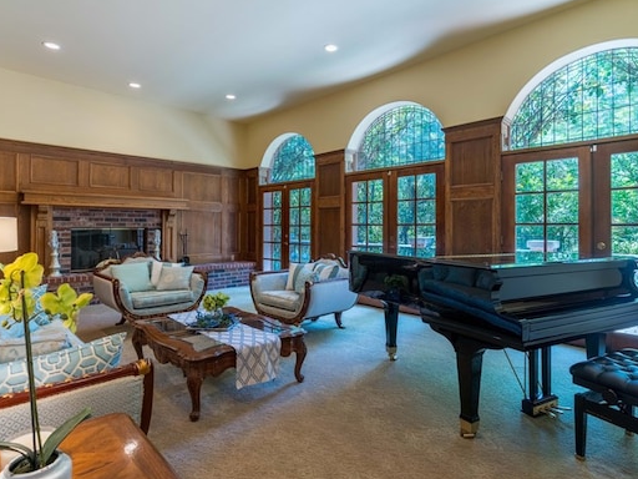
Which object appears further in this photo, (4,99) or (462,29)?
(4,99)

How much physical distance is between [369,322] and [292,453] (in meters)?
3.00

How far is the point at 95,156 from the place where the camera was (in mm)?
6707

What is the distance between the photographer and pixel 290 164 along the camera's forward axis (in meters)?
7.90

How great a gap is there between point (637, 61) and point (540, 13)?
1083mm

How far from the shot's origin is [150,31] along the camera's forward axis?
15.0ft

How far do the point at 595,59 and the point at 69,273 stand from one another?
7875mm

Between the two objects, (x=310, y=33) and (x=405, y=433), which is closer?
(x=405, y=433)

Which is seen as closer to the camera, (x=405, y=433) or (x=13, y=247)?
(x=405, y=433)

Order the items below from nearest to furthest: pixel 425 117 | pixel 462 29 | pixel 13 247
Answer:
pixel 13 247
pixel 462 29
pixel 425 117

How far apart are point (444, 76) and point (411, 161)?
121 centimetres

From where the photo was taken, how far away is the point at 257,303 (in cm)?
473

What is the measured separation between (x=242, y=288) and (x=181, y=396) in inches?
198

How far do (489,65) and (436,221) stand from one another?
203cm

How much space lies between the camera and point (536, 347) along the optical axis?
1986 millimetres

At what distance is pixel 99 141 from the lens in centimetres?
674

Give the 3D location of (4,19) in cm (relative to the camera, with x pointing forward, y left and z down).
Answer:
(437, 355, -248)

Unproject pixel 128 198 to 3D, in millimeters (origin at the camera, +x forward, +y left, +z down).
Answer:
(6884, 3390, -723)

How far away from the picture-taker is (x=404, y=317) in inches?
210

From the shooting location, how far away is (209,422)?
248cm

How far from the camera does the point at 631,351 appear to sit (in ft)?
7.60

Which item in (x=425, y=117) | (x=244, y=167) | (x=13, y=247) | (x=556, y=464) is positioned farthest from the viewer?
(x=244, y=167)

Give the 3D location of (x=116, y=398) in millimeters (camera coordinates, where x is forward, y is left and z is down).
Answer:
(1550, 813, 639)
